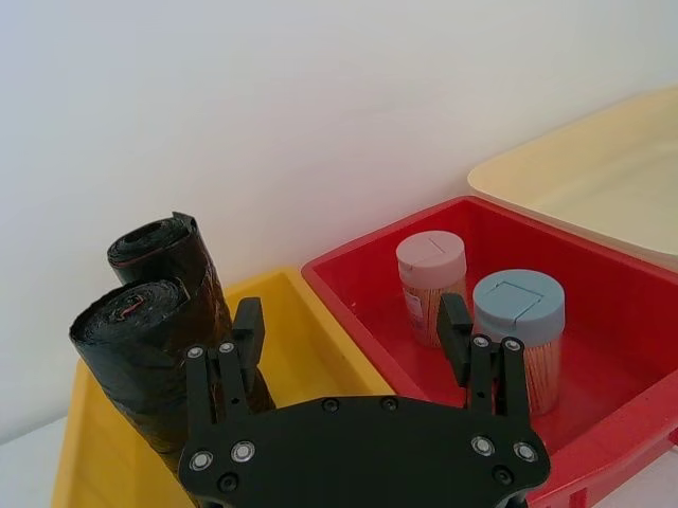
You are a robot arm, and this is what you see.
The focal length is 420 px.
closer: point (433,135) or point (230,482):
Point (230,482)
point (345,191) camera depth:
40 centimetres
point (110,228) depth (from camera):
33 centimetres
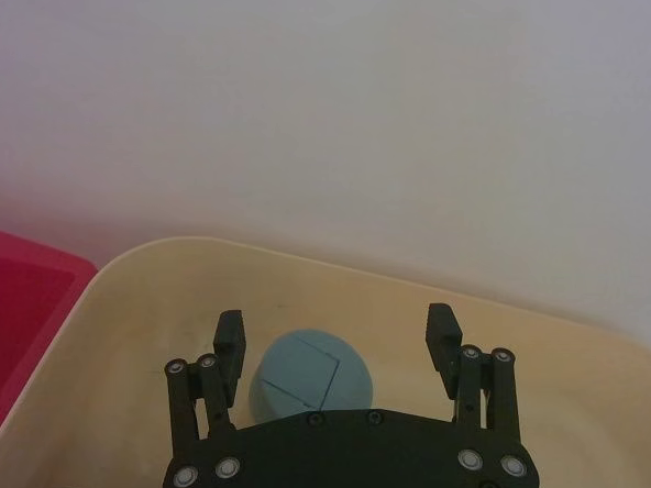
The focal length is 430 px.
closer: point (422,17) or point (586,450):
Point (422,17)
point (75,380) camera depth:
18 centimetres
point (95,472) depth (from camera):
19 centimetres
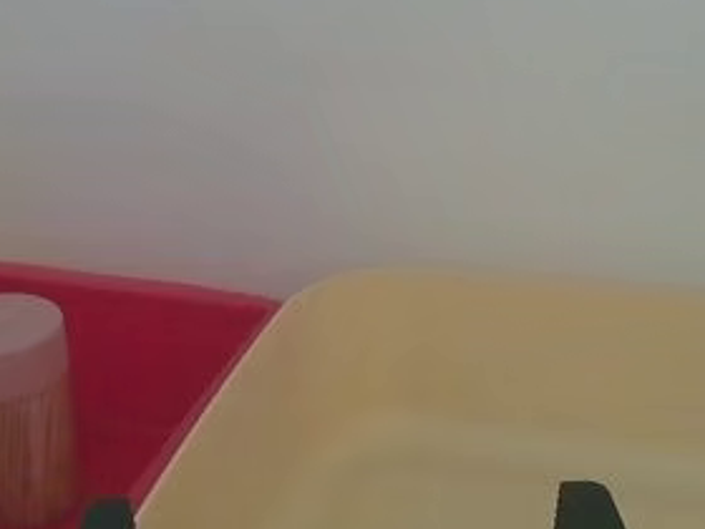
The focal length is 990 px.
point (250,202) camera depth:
45 centimetres
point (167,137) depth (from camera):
44 centimetres
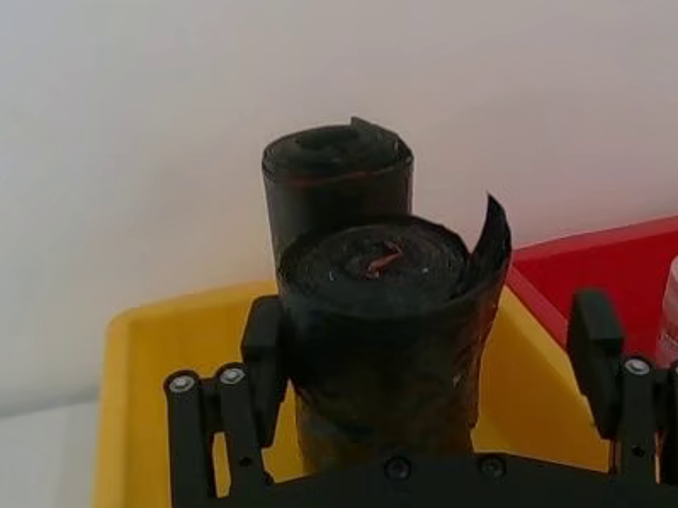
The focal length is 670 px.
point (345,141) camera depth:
23 centimetres
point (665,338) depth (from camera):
31 centimetres
